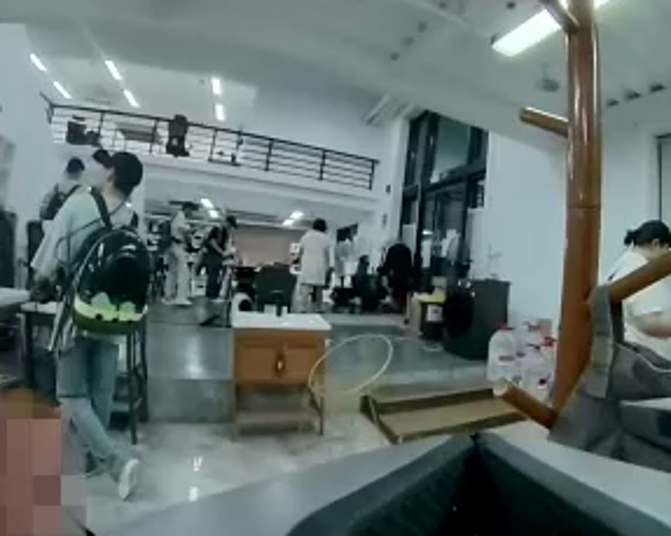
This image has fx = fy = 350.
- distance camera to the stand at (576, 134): 0.9 ft
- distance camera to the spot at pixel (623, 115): 8.6 ft
